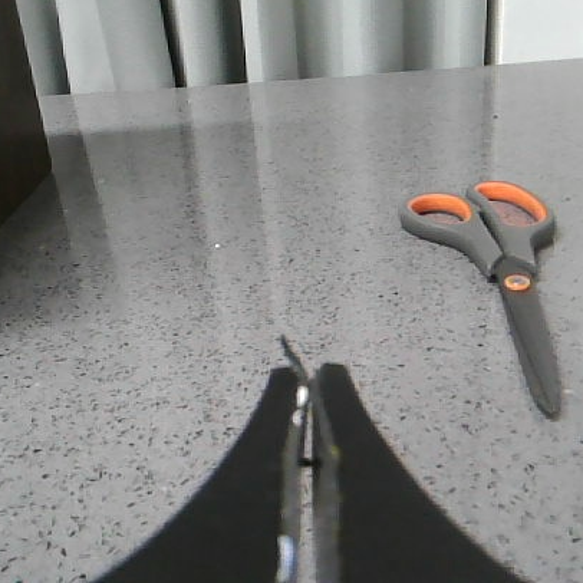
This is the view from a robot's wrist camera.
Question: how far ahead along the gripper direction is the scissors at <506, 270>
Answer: Around 18.8 cm.

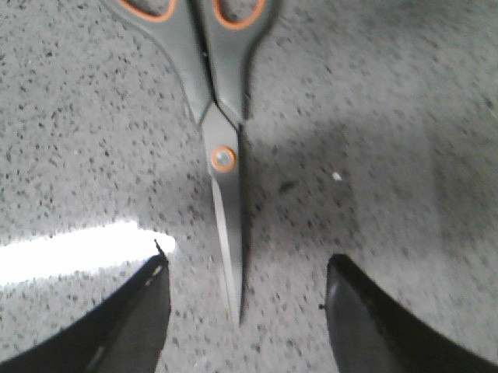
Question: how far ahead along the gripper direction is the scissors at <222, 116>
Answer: Around 6.7 cm.

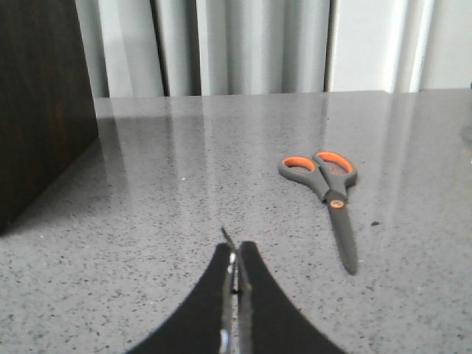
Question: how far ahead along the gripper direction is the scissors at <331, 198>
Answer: Around 18.8 cm.

